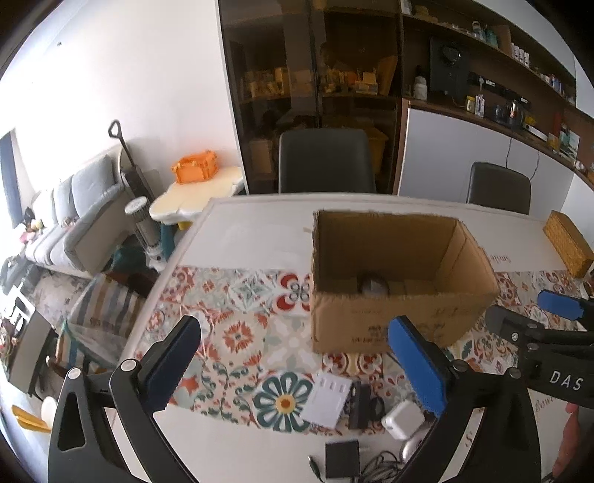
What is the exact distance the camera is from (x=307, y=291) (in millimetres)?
405

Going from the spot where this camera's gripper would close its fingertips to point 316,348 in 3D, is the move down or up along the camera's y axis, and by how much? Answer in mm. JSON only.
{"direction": "down", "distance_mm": 99}

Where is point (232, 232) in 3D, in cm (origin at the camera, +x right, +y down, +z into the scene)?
(-15.3, -5.0, 55.0)

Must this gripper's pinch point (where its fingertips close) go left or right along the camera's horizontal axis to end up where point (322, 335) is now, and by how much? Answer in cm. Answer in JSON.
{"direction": "right", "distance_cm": 3.5}

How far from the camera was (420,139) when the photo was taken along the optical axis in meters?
0.847

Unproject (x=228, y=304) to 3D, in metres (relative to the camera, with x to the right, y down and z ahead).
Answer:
(-0.121, 0.094, 0.397)

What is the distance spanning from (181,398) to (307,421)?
0.193m

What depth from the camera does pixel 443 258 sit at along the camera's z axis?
33.8 centimetres

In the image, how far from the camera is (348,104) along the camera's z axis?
37.66 inches

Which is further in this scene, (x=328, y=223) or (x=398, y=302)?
(x=328, y=223)

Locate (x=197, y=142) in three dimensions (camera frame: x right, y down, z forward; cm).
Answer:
(-71.2, -80.4, 142.4)

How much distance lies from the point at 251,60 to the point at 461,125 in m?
1.066

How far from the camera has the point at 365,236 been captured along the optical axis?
0.331m

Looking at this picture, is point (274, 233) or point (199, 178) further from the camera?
point (199, 178)

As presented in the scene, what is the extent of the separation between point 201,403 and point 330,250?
0.314m

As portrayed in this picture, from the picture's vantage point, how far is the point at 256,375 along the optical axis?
0.980 ft

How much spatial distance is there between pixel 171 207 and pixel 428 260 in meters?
1.326

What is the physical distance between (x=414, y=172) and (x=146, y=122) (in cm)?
188.9

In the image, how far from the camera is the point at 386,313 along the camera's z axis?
22.1 centimetres

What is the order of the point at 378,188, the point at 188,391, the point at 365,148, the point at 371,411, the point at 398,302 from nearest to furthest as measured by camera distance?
the point at 398,302 < the point at 371,411 < the point at 188,391 < the point at 365,148 < the point at 378,188

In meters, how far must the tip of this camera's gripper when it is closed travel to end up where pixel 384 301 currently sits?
0.116

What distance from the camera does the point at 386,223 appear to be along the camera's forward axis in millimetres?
311

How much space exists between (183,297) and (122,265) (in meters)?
0.189

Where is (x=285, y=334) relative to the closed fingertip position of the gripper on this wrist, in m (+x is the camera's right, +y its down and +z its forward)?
(-0.015, 0.095, 0.216)

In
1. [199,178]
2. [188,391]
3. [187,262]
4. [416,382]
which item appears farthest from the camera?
[199,178]

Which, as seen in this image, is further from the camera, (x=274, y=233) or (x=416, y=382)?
(x=274, y=233)

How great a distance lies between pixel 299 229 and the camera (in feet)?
1.764
